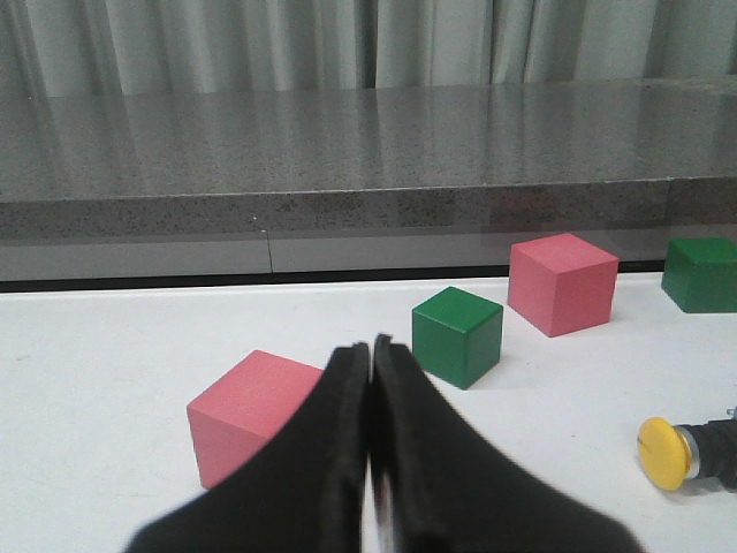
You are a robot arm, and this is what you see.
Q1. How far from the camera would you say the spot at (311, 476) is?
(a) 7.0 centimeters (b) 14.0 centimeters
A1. a

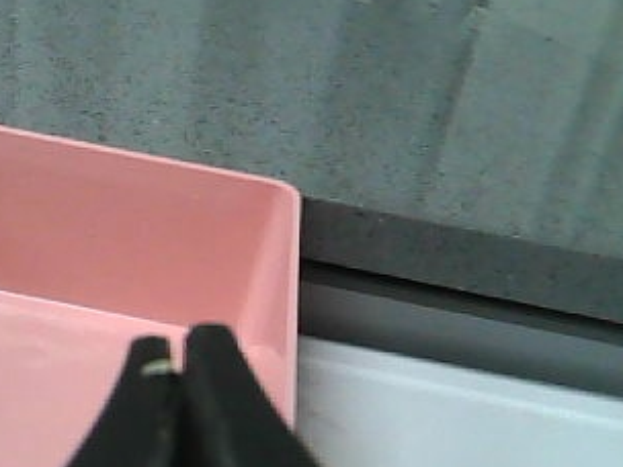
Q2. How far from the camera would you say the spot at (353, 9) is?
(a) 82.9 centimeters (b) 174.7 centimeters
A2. a

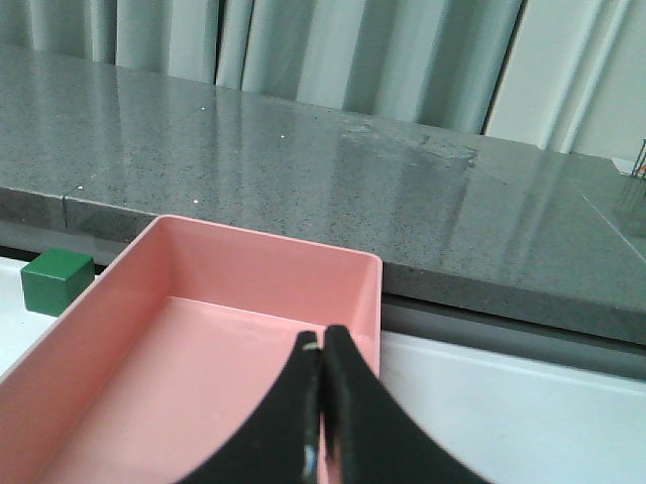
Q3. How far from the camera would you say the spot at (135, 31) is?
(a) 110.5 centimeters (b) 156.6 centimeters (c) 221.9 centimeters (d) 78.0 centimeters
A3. a

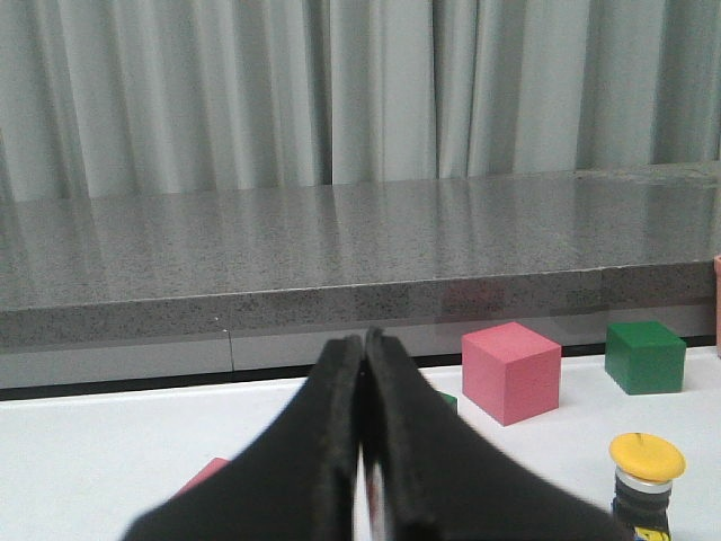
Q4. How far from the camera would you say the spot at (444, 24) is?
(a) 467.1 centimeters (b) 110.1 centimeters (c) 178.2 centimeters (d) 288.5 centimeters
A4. b

